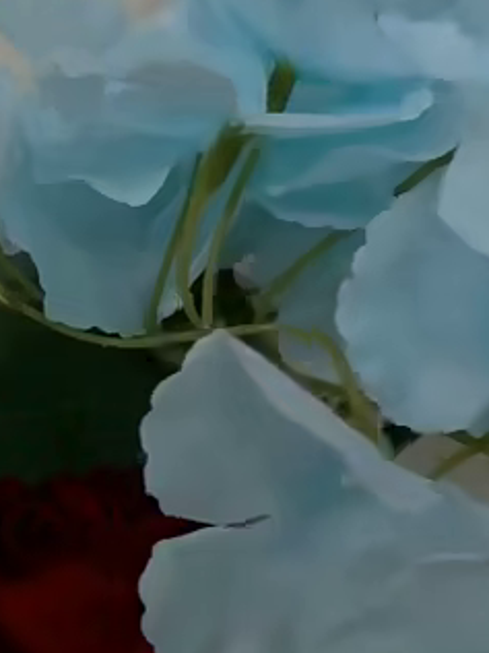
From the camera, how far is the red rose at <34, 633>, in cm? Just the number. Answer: 15.8
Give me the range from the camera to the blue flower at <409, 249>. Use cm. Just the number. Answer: 10.1
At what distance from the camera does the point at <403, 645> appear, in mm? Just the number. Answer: 90
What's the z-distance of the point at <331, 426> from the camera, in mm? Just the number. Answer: 84
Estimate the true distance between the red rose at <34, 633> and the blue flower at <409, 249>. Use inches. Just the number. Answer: 4.3
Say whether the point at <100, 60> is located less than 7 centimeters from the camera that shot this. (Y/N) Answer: N.
